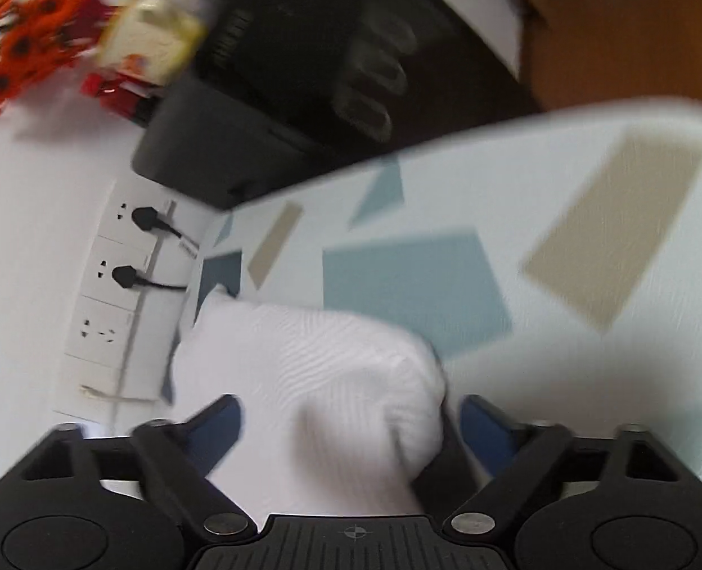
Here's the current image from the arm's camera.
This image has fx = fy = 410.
### Tell me the distance from the camera to the spot at pixel (244, 78).
(a) 12.2 inches (b) 23.7 inches
(a) 12.2 inches

### If I drew a straight line from the spot at pixel (345, 175) to the spot at pixel (62, 62), how long would it be?
(a) 56.2 inches (b) 17.4 inches (c) 31.2 inches (d) 100.9 inches
(b) 17.4 inches

### Find how much deeper the spot at pixel (370, 58) is than the spot at pixel (198, 58) in this image.
(a) 1.9 inches (b) 8.4 inches (c) 17.5 inches (d) 4.0 inches
(d) 4.0 inches

### Tell me the distance between the spot at pixel (538, 191) and the spot at pixel (370, 58).
(a) 2.9 inches (b) 1.5 inches (c) 5.7 inches (d) 11.3 inches
(d) 11.3 inches

### From the camera's point of view, is the spot at pixel (538, 191) or the spot at pixel (345, 175) farther away?
(a) the spot at pixel (538, 191) (b) the spot at pixel (345, 175)
(b) the spot at pixel (345, 175)

